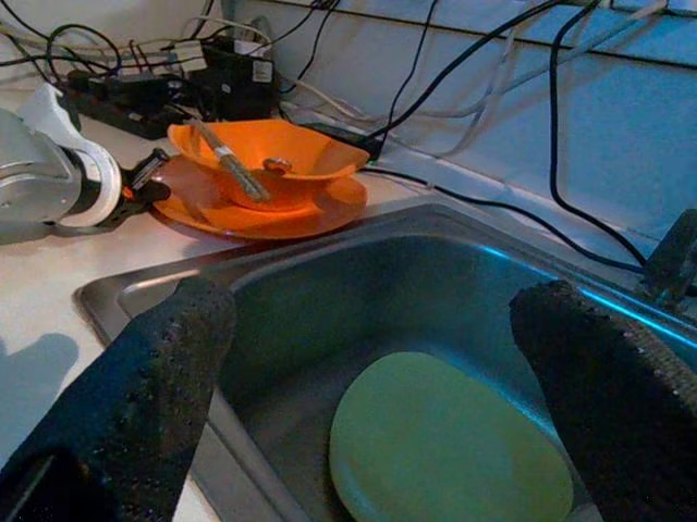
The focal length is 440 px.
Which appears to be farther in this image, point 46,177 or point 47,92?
point 47,92

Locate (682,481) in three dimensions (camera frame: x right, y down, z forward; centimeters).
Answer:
(4.7, 3.2, 6.1)

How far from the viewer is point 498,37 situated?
48.4 centimetres

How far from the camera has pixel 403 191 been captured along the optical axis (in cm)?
56.7

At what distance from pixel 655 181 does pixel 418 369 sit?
0.305 metres

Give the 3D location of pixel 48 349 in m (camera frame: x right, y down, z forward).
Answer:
(-0.172, 0.055, 0.247)

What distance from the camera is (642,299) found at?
0.397 meters

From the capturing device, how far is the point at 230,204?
0.434 m

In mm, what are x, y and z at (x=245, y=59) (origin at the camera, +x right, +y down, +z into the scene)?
(-173, -326, 728)

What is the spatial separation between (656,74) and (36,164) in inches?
19.81

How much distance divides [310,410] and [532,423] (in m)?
0.226

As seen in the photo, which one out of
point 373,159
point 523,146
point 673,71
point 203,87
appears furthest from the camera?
point 203,87

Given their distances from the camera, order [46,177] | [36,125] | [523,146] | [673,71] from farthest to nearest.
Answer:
[523,146] → [673,71] → [36,125] → [46,177]

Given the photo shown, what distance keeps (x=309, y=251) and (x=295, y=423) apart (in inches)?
6.39

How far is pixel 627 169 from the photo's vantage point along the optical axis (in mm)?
438

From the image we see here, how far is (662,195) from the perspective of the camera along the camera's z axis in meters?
0.424

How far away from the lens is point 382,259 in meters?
0.450

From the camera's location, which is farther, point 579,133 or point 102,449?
point 579,133

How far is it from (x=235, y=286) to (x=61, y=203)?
0.428 feet

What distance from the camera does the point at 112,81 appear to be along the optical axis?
1.946ft

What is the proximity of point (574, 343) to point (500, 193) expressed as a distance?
48.8 cm

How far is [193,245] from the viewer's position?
1.209 feet
